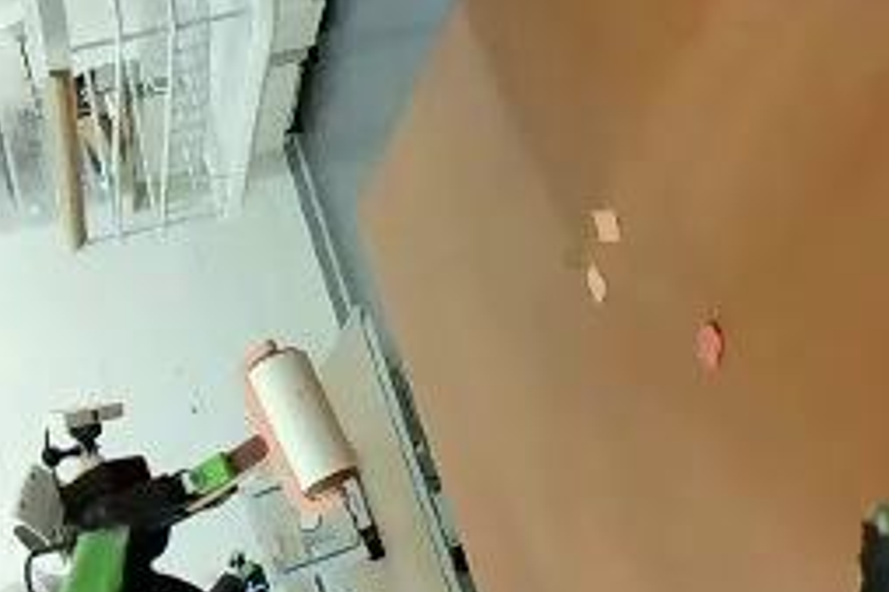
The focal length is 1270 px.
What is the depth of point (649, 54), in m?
0.688
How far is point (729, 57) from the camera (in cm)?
60.0
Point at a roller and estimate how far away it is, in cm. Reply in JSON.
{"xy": [288, 408], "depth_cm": 94.2}
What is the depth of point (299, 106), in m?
5.594
